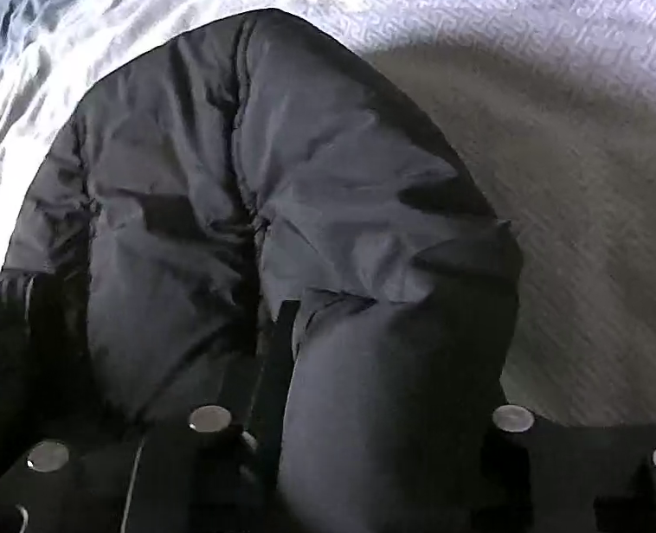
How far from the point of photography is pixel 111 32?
35.3 cm

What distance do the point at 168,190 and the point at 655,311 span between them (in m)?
0.17

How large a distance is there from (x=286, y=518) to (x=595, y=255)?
124 millimetres

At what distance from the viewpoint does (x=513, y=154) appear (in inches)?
6.98

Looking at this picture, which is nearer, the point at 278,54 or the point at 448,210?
the point at 448,210

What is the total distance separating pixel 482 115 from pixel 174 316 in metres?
0.13

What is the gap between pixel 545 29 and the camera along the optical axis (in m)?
0.18

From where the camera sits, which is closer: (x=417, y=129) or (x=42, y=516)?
(x=42, y=516)

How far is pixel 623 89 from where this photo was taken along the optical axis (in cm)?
16.0

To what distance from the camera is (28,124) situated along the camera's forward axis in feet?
1.26

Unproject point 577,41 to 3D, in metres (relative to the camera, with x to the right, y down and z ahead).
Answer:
(0.096, -0.083, 0.174)

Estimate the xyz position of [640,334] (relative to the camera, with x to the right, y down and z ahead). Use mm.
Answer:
(93, 24, 141)

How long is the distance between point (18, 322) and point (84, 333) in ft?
0.12

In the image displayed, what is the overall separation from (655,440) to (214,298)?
14.1 cm

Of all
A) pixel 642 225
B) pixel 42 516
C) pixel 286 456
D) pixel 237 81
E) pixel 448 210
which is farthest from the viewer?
pixel 237 81

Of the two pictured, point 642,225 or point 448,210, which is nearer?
point 448,210

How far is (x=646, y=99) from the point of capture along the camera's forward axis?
155mm

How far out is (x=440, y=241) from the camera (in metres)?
0.11

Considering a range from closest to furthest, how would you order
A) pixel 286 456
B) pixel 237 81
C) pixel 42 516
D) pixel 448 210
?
pixel 42 516
pixel 286 456
pixel 448 210
pixel 237 81

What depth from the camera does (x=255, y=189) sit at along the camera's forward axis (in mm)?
169

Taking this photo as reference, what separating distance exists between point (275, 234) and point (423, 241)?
58mm

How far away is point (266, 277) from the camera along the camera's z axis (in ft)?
0.54

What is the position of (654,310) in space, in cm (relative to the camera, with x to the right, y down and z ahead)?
(9.8, 1.7, 14.0)
